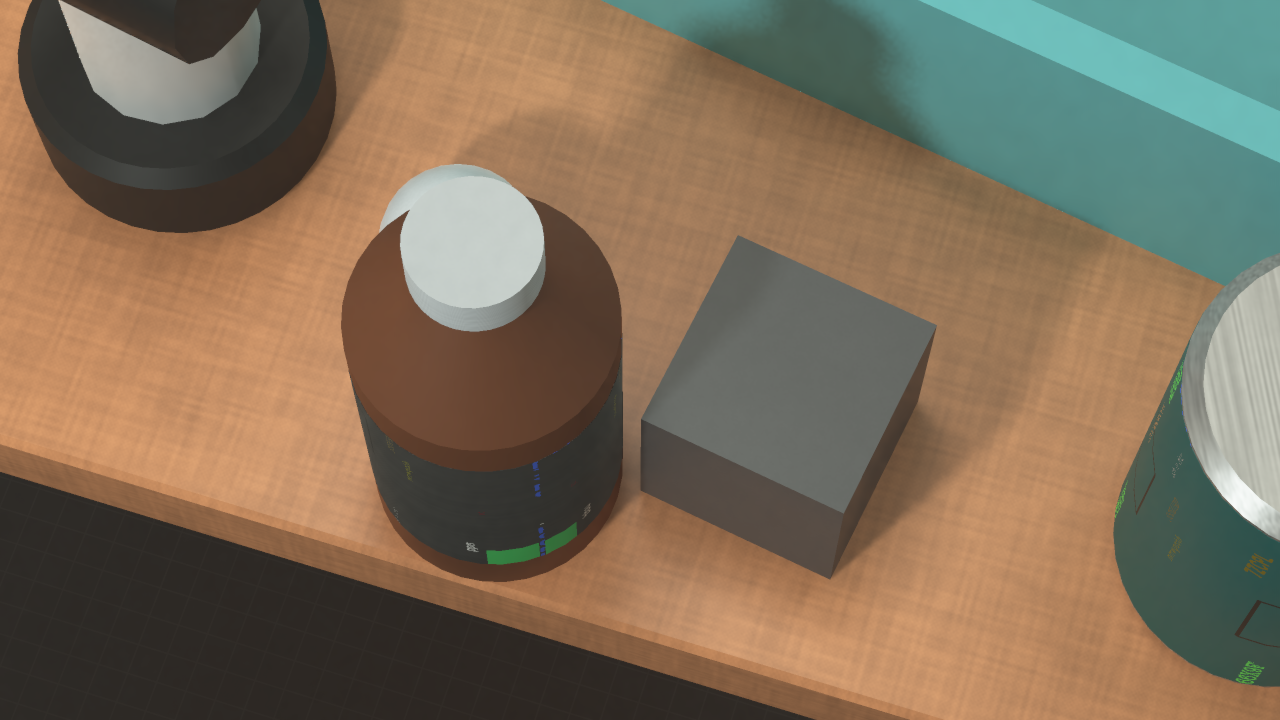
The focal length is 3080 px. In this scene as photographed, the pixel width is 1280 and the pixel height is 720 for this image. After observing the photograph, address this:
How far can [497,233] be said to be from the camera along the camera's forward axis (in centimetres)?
64.3

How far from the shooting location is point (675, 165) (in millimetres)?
804

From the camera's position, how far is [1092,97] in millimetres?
738

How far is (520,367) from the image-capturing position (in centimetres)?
66.1

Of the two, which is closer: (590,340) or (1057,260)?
(590,340)

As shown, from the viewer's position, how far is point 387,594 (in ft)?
5.708

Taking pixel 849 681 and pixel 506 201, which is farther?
pixel 849 681

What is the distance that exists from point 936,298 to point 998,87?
63 mm

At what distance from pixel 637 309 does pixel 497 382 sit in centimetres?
13.3

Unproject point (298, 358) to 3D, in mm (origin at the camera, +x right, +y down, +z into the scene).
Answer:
(-87, 0, 784)

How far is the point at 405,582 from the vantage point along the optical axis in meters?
0.780

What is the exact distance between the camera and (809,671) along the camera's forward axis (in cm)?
75.5

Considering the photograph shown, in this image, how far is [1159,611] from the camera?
74.0 centimetres

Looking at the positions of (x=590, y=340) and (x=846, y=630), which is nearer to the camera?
(x=590, y=340)

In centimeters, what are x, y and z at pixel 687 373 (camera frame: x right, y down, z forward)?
(1.1, 0.3, 72.7)

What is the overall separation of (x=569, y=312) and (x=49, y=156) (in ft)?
0.631

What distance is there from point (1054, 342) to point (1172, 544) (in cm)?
9.5
